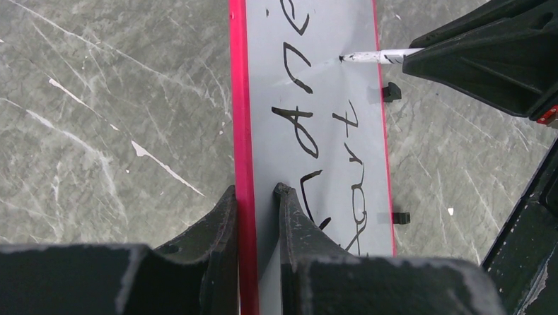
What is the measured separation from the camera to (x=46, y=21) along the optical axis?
33.4 cm

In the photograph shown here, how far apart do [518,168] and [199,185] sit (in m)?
0.419

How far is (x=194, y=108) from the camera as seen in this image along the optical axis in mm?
351

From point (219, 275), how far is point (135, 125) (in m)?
0.312

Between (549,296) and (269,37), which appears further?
(549,296)

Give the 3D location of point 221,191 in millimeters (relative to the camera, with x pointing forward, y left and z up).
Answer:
(347, 66, -38)

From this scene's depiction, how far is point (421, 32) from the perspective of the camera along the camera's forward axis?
16.06 inches

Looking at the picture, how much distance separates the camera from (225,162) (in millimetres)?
351

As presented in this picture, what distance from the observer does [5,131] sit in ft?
1.042

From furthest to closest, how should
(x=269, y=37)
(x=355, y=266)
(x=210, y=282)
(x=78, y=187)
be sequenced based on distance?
(x=78, y=187) → (x=269, y=37) → (x=210, y=282) → (x=355, y=266)

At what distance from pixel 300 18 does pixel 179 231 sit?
0.847 ft

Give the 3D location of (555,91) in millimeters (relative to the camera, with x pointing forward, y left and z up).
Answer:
(162, -147, 35)

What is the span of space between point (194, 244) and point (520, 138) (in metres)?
0.490

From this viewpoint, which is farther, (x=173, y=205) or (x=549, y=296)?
(x=549, y=296)

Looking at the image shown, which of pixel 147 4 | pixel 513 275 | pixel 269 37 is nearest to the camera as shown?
pixel 269 37

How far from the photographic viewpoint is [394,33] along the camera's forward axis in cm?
40.2

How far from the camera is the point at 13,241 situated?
1.014 feet

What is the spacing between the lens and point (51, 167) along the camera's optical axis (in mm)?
321

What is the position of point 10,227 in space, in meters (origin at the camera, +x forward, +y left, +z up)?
(0.310, 0.277, -0.072)

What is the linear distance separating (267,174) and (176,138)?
23.9 centimetres

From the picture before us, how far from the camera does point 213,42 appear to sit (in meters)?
0.362

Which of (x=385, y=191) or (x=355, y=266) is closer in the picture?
(x=355, y=266)

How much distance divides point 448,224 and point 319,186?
288 millimetres
